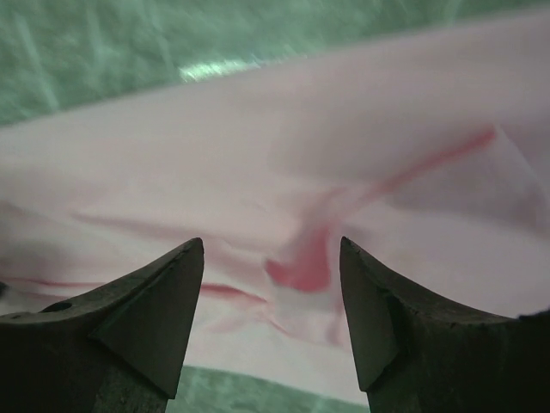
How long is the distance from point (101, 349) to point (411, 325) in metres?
0.061

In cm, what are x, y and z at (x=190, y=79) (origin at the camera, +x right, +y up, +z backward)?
(-5.4, 7.4, -19.9)

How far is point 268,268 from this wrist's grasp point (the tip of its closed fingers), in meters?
0.082

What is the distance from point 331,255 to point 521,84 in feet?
0.420

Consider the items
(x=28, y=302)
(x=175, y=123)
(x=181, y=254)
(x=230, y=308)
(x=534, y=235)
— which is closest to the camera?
(x=181, y=254)

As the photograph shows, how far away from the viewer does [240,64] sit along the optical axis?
18.5 centimetres

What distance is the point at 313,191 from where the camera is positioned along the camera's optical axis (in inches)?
7.76

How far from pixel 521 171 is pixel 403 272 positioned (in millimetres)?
79

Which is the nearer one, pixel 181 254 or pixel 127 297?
pixel 127 297

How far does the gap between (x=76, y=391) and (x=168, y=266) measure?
4.7 cm

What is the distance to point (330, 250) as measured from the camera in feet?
0.681

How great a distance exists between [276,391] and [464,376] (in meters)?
0.256

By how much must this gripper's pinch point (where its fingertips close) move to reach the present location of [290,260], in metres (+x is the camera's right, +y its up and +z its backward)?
(0.011, -0.018, -0.072)

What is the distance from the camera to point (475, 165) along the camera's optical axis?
0.162 m

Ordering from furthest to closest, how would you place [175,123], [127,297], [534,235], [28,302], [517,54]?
[28,302]
[175,123]
[534,235]
[517,54]
[127,297]

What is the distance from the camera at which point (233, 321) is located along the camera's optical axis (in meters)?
0.255

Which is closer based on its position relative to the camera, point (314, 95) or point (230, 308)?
point (314, 95)

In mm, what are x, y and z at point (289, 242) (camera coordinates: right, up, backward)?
(5, -24, -216)

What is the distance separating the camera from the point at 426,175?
6.76 inches

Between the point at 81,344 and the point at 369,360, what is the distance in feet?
0.241

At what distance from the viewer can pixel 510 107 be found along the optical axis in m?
0.149

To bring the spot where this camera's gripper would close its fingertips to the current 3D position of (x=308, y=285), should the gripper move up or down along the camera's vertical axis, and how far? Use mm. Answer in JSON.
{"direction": "down", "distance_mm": 34}

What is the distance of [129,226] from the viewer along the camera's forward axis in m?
0.263

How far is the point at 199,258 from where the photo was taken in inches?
5.64

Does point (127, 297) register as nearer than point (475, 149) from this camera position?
Yes

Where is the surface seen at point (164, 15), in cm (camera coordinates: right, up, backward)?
(-6.7, 10.7, -19.0)

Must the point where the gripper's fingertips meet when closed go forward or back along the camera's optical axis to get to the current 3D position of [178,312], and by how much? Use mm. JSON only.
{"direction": "back", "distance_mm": 36}
